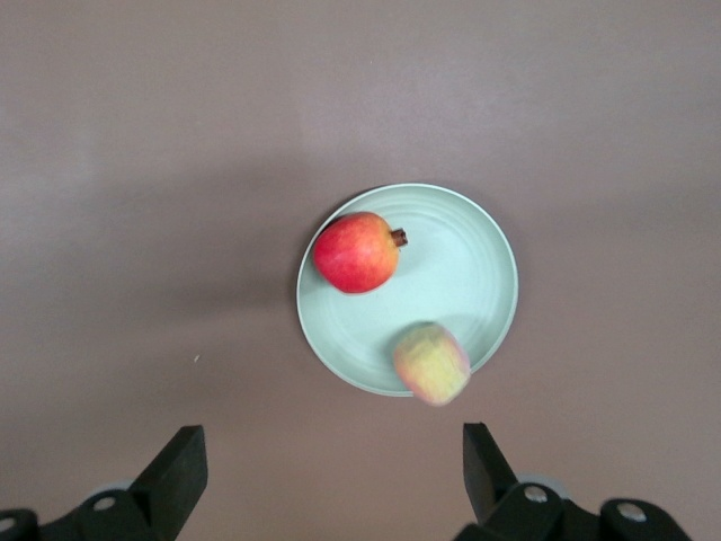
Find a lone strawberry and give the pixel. not in frame
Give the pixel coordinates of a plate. <462, 271>
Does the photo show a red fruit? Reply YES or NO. YES
